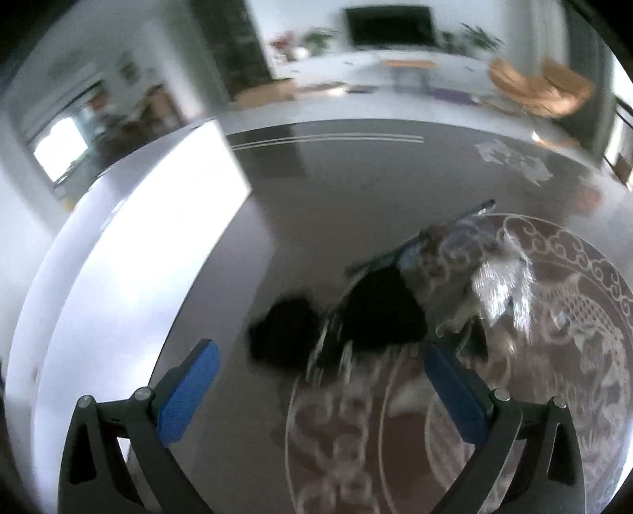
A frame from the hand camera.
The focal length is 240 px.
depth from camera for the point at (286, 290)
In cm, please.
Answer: 18.2
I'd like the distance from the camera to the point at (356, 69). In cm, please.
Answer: 188.9
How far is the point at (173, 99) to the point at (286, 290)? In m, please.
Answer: 4.251
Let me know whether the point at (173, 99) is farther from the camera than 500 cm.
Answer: No.
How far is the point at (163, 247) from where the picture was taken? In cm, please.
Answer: 16.8
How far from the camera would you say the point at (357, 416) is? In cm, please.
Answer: 12.3
